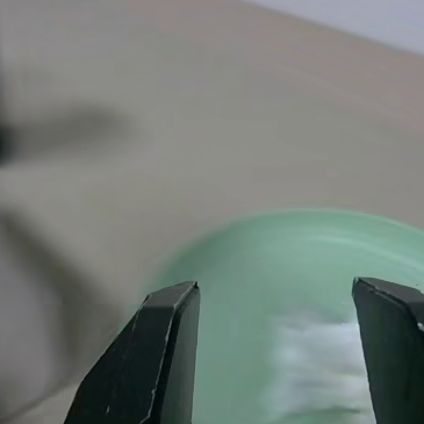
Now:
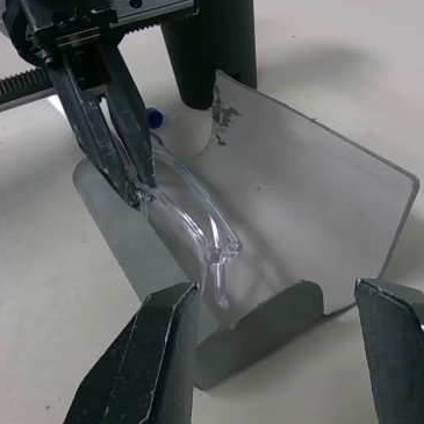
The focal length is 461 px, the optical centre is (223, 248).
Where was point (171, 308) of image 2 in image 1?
on the gripper
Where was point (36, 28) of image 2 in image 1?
out of view
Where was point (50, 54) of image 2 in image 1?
out of view
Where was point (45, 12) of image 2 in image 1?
out of view
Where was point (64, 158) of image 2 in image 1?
out of view
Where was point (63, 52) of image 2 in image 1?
out of view
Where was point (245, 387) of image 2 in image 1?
out of view
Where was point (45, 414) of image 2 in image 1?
out of view
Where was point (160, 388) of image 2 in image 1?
on the gripper
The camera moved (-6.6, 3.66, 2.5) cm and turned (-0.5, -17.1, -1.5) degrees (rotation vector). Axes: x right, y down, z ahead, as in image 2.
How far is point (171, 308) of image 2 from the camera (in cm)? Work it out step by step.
Same point in image 1: it moves with the camera, so can't triangulate
Estimated depth ~ 8.1 cm
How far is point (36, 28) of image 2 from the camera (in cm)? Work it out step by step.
Same point in image 1: out of view, so can't triangulate
Estimated depth ~ 18.3 cm
